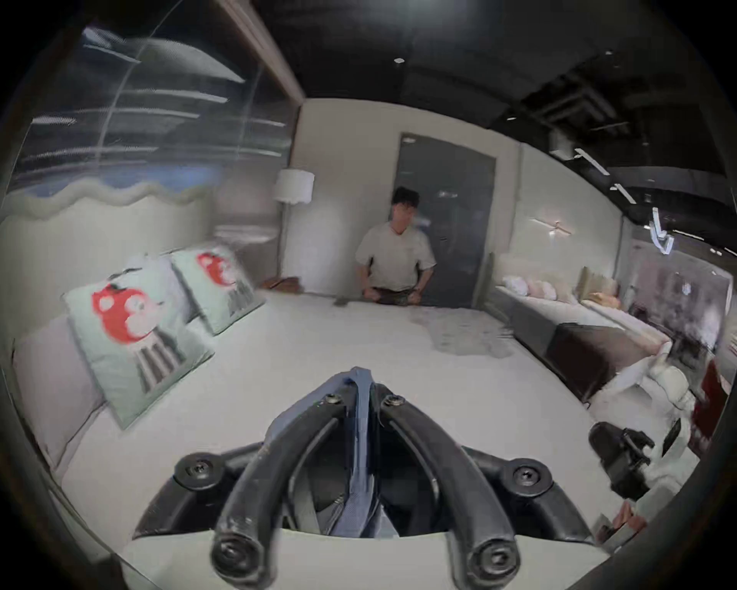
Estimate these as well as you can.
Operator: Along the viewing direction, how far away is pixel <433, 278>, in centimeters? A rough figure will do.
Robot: 290 cm
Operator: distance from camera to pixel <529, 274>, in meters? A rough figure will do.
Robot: 2.63 m
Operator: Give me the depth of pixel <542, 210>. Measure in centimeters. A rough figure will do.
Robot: 256 cm
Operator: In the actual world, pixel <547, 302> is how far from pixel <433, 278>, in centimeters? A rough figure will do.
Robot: 161 cm
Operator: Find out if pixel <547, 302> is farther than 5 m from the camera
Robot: no
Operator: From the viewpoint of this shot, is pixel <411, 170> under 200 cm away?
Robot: no
